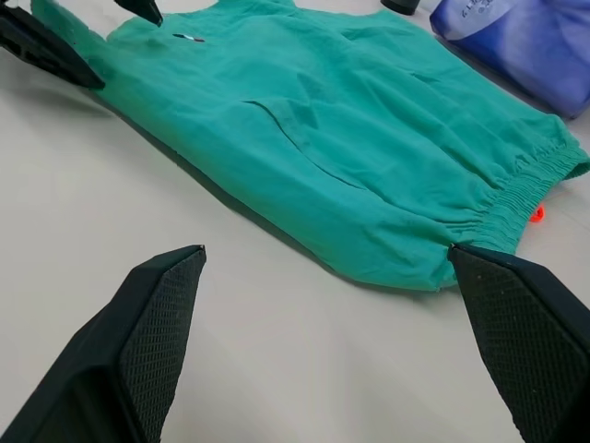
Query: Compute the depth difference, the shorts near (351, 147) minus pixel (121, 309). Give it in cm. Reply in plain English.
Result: The shorts near (351, 147) is 19.2 centimetres farther back.
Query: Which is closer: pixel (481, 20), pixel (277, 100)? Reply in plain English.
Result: pixel (277, 100)
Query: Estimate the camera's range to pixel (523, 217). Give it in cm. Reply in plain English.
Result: It's roughly 25.9 centimetres from the lens.
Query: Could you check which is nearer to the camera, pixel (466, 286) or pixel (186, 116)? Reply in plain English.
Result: Pixel (466, 286) is nearer.
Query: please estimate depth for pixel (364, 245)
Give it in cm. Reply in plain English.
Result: Depth: 20.1 centimetres.
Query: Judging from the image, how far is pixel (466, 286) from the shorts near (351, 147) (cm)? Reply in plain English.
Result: I'd say 17.7 centimetres.
